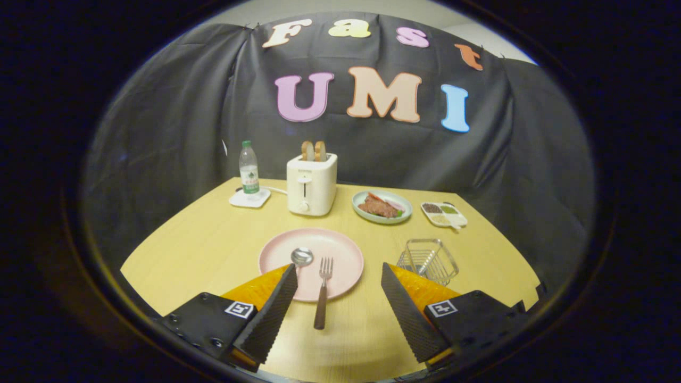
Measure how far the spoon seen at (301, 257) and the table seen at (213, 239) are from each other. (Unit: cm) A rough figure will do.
Around 25 centimeters.

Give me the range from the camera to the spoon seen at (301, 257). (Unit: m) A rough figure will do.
It's 0.33 meters away.

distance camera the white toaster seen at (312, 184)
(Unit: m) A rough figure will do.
That's 0.44 meters.

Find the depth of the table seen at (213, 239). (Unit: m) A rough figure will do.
About 0.34 meters.

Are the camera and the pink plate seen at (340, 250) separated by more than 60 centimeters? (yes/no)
No

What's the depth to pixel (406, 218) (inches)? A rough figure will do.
I'd say 19 inches.

